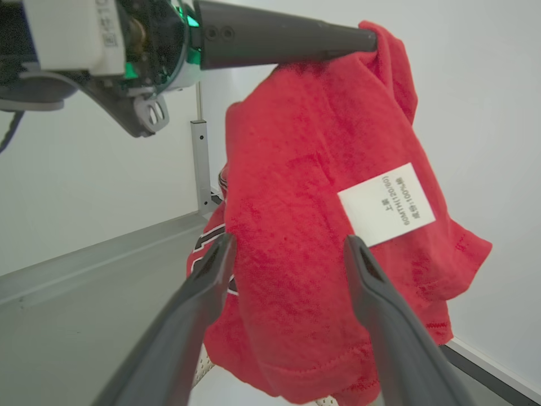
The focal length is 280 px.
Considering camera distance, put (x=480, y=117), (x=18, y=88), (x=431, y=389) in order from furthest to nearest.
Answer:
(x=480, y=117)
(x=18, y=88)
(x=431, y=389)

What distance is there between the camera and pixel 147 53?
0.106 m

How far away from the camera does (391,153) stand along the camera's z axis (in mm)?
119

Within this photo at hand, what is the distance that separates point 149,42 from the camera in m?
0.104

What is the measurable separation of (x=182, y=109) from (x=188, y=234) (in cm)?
38.0

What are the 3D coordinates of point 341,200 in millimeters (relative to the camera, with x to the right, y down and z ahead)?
(31, -1, 119)

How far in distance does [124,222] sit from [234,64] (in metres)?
0.767

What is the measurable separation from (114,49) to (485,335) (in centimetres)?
72.4

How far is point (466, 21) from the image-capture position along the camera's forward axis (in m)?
0.423

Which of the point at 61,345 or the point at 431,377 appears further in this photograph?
the point at 61,345

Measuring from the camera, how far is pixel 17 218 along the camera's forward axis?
61.1cm

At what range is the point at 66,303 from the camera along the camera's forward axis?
60.7 centimetres

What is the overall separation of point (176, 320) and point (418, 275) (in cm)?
10.6

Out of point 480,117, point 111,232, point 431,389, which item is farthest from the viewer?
point 111,232

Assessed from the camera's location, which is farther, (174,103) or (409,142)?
(174,103)

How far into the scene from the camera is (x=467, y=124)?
1.493 feet

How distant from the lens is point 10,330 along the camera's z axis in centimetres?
54.0

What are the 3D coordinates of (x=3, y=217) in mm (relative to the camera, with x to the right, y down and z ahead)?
(-556, 31, 594)

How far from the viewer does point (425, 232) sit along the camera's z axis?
4.62 inches

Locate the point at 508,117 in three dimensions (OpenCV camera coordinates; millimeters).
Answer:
(377, -138, 408)

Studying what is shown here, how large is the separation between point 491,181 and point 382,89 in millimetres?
465

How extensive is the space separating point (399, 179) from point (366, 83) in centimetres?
4.4

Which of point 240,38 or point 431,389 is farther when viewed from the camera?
point 240,38
